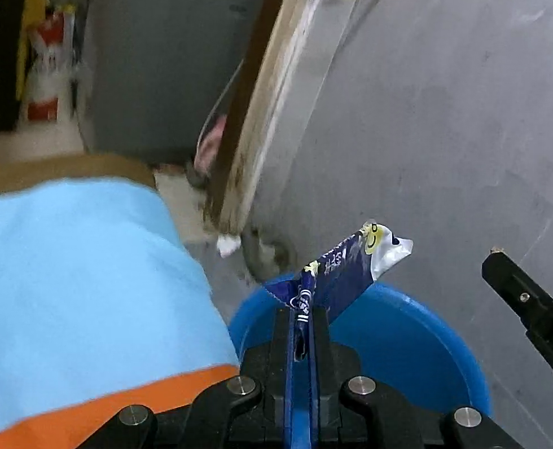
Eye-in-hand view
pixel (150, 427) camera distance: 6 cm
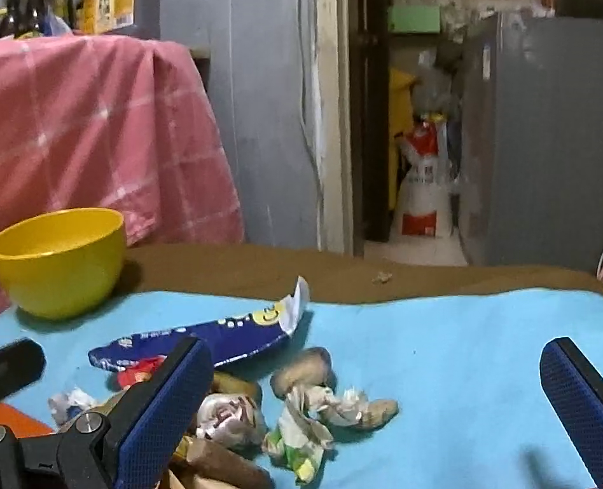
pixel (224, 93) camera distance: 69 cm
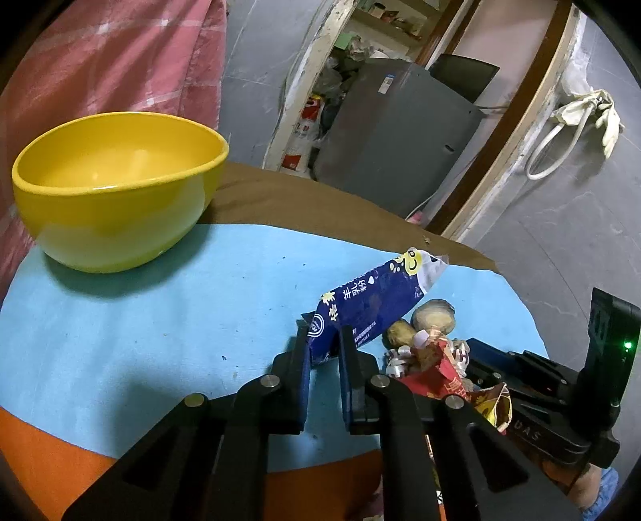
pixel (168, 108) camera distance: 22 cm
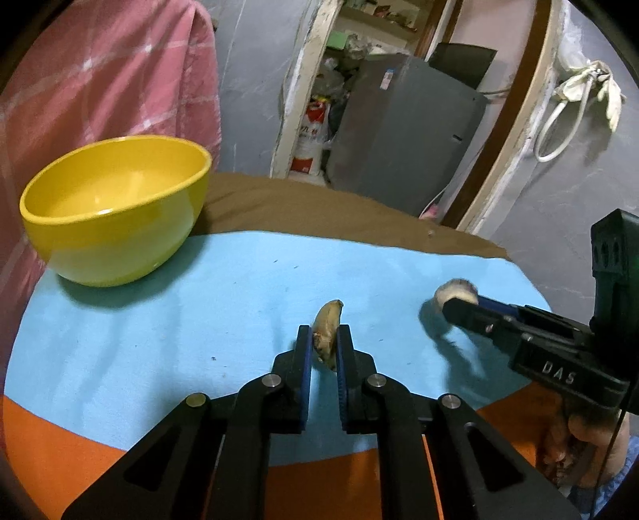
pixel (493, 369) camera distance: 15 cm
